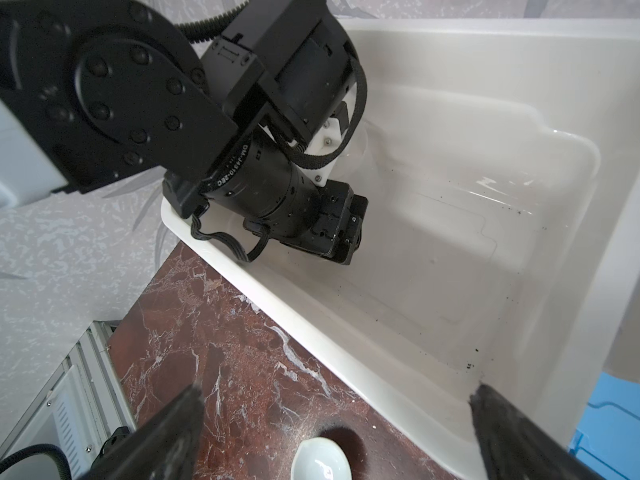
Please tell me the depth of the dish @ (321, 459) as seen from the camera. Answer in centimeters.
27.3
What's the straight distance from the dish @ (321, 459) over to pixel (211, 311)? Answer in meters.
0.252
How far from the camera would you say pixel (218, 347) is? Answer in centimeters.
39.7
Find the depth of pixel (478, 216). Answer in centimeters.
30.0
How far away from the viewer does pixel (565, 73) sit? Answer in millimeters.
170
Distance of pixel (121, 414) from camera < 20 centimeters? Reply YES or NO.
NO.
